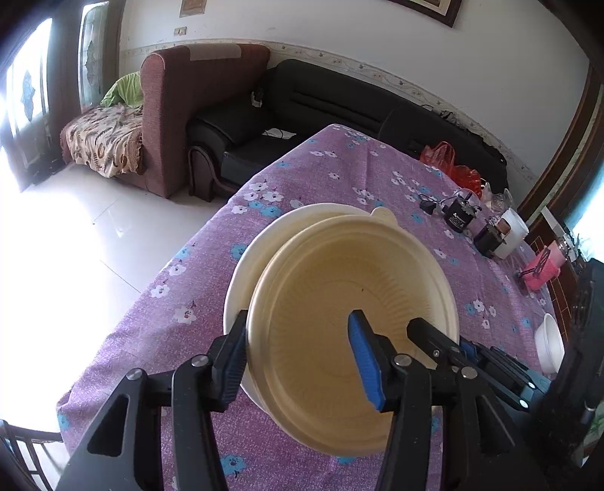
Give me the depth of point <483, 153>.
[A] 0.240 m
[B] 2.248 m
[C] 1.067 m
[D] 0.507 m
C
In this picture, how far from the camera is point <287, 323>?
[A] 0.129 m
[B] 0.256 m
A
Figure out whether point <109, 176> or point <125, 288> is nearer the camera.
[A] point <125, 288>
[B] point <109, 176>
A
